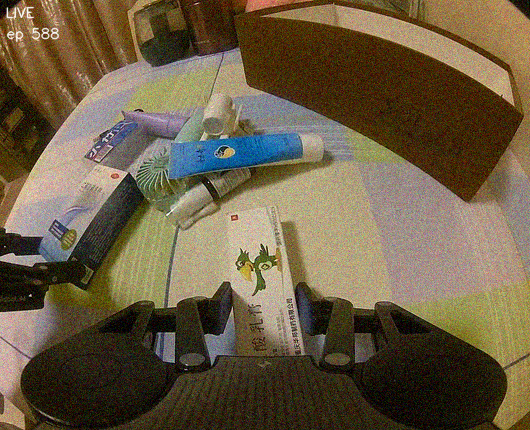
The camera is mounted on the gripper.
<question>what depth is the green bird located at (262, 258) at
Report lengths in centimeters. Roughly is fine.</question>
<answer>14</answer>
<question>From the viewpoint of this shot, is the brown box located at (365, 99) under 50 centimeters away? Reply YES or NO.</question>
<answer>YES</answer>
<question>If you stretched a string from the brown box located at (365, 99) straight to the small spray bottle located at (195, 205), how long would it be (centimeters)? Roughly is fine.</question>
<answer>19</answer>
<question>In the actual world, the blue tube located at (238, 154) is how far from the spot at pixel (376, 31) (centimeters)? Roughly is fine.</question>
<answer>38</answer>
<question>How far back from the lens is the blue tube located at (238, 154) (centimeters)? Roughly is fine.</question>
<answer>21</answer>
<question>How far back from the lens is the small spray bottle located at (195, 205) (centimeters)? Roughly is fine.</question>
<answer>21</answer>
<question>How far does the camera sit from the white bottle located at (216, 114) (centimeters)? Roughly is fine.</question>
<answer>22</answer>
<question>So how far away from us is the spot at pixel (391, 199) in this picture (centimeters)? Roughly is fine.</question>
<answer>20</answer>
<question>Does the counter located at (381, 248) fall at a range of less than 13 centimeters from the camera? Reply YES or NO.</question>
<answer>NO</answer>
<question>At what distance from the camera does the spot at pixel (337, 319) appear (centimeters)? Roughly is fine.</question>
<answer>8</answer>
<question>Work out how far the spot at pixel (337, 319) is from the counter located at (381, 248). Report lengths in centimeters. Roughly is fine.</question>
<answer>12</answer>
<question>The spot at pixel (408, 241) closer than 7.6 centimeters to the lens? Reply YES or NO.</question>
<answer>NO</answer>
